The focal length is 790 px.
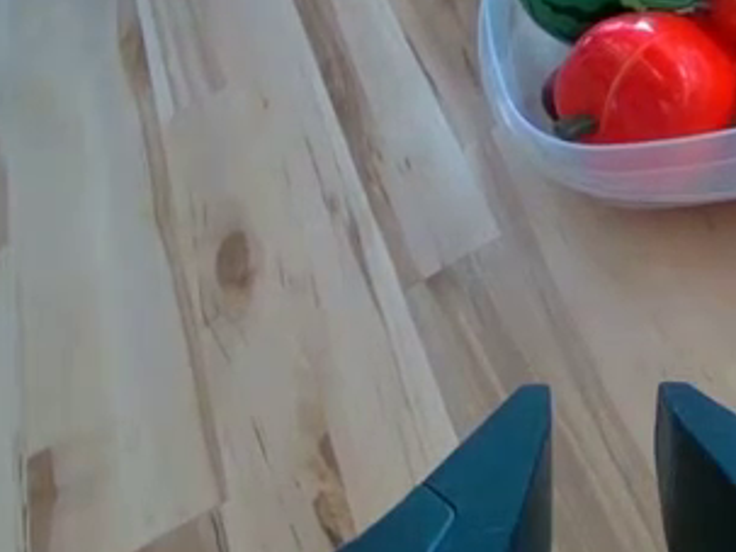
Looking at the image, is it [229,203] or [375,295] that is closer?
[375,295]

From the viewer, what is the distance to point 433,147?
1.110 ft

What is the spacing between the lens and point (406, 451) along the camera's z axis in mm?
277

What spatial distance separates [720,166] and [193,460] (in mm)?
224

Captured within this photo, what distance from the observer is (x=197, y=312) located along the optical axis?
359 millimetres

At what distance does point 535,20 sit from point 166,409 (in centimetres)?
21.4

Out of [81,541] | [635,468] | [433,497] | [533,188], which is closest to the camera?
[433,497]

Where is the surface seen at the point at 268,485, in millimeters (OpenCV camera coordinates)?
(-35, 77, 300)

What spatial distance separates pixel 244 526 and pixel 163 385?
78 mm

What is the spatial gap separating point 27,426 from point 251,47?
212mm

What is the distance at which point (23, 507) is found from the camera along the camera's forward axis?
1.170 ft

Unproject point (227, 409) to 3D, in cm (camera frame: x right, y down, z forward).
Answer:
(-5.3, 5.3, 32.6)

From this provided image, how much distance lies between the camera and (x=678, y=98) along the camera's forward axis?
0.242 metres

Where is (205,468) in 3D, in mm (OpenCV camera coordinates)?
(-60, 73, 318)

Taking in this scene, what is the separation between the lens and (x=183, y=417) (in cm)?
33.4

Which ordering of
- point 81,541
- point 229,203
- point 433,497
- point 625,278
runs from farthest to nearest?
point 229,203
point 81,541
point 625,278
point 433,497

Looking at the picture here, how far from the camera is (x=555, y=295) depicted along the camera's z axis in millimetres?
275

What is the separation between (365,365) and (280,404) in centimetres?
3.7

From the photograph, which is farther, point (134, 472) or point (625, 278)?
point (134, 472)

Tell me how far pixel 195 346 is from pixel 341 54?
155 millimetres

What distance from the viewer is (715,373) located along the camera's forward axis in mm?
235

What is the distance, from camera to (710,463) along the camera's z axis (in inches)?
2.97

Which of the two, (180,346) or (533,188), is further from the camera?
(180,346)
